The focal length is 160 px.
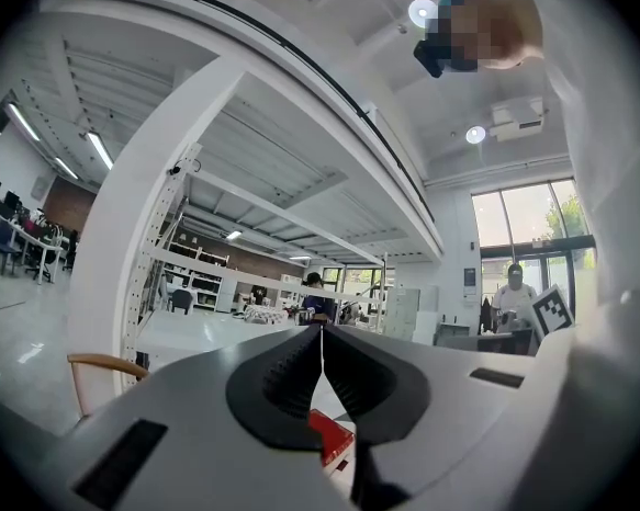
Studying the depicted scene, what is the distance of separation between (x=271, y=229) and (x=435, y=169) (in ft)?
18.992

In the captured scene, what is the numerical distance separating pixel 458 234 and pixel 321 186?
4257 mm

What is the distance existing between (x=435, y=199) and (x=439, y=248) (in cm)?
188.3

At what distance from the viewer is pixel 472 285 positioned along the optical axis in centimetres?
331.4

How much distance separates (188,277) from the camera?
14.696ft

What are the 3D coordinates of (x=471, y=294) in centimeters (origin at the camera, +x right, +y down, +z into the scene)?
(379.4, 102.9, 327.7)

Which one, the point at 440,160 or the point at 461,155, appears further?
the point at 440,160

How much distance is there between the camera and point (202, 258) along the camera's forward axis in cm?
436.9

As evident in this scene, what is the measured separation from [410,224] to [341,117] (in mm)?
1848

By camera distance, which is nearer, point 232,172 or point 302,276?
point 232,172

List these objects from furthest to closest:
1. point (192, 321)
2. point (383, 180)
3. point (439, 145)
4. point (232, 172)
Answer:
point (439, 145) > point (232, 172) > point (383, 180) > point (192, 321)

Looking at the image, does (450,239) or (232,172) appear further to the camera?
(450,239)

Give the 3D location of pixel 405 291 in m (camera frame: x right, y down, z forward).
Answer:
(2.365, 1.008, 4.270)

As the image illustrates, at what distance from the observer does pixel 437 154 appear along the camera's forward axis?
408.2 cm

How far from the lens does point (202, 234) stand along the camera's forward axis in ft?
13.877

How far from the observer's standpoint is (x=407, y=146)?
3.529m

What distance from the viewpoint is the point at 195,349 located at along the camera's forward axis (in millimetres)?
640

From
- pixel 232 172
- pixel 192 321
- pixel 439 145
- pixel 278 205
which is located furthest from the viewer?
pixel 439 145

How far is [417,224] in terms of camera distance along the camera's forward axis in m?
2.531

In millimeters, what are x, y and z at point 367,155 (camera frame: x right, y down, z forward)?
(490, -1038, 1513)

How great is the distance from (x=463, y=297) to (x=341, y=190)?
4.049 metres

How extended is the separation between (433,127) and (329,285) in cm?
593.4

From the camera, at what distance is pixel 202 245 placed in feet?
13.994
